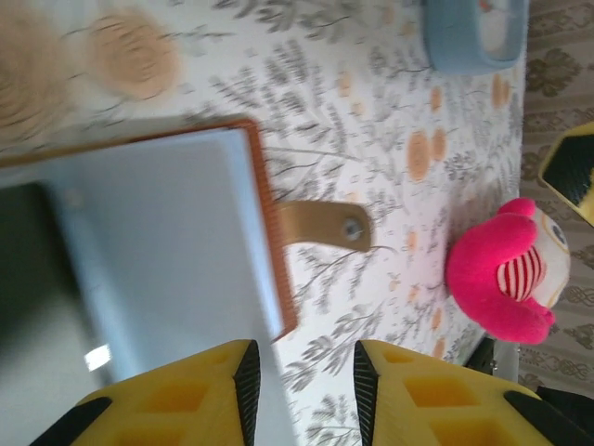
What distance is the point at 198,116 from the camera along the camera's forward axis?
0.141 metres

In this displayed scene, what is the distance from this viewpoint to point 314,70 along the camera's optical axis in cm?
18.6

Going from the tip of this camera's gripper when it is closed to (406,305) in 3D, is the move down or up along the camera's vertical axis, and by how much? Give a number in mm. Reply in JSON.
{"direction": "down", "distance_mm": 32}

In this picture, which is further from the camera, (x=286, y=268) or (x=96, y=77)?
(x=286, y=268)

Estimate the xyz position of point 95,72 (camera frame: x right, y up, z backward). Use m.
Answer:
(-0.065, 0.048, -0.113)

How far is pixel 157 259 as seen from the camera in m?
0.123

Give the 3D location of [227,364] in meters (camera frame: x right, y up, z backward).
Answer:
(-0.015, -0.030, -0.076)

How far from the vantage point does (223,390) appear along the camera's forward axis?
0.213 ft

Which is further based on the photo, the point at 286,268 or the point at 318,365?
the point at 318,365

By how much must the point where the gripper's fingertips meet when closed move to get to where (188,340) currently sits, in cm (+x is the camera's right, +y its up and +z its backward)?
(-4.4, -1.0, -4.2)

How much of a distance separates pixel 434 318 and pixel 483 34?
0.242 meters

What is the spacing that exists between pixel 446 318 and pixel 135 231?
1.105ft

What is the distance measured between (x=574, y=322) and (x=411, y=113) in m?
0.552

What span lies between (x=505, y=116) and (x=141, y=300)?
1.600ft

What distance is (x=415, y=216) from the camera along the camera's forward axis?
291 mm

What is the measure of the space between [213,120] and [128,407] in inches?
4.42

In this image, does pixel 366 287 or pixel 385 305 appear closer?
pixel 366 287

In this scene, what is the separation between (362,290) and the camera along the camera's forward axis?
0.242m

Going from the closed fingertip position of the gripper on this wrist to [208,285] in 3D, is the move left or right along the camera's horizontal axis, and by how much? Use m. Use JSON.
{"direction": "left", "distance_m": 0.038}

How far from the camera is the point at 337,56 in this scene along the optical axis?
199mm

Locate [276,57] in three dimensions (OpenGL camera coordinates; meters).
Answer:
(-0.011, 0.077, -0.167)

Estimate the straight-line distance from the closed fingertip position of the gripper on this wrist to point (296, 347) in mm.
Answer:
109

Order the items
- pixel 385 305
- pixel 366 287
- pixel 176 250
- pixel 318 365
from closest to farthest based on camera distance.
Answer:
pixel 176 250
pixel 318 365
pixel 366 287
pixel 385 305

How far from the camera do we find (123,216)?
0.378ft

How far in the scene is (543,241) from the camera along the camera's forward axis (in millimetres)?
356

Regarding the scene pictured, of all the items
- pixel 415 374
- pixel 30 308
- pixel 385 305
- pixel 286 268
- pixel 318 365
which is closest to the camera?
pixel 415 374

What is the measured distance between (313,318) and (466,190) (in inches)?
9.92
